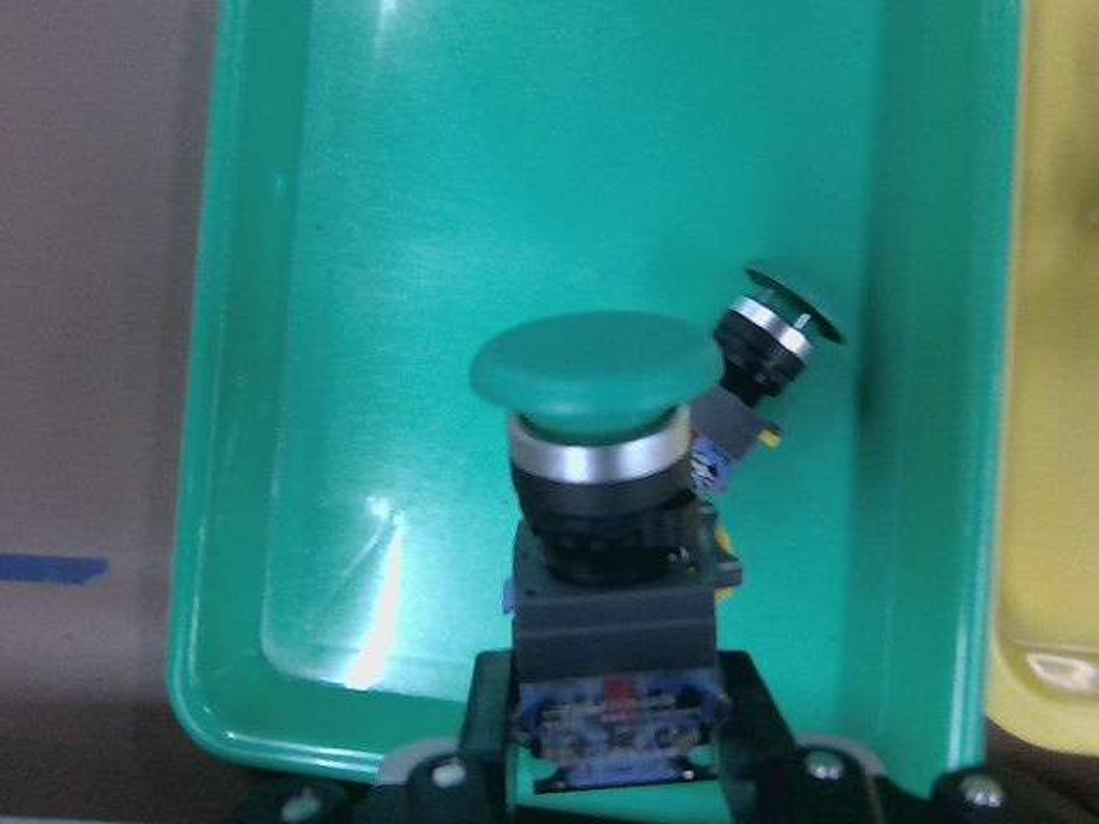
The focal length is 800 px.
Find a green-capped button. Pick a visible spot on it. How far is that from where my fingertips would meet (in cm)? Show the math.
Where the fingertips would meet: at (611, 699), depth ~ 16.0 cm
Green-capped button: at (593, 376), depth ~ 12.3 cm
Ahead = object depth - fingertip depth = 12.3 - 16.0 = -3.7 cm
Right of the fingertips ~ -0.6 cm
Down from the fingertips ~ -6.3 cm
Distance = sqrt(ahead**2 + right**2 + down**2) = sqrt((-3.7)**2 + (-0.6)**2 + (-6.3)**2) = 7.3 cm
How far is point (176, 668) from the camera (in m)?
0.258
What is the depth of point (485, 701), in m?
0.133
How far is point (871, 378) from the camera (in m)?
0.261
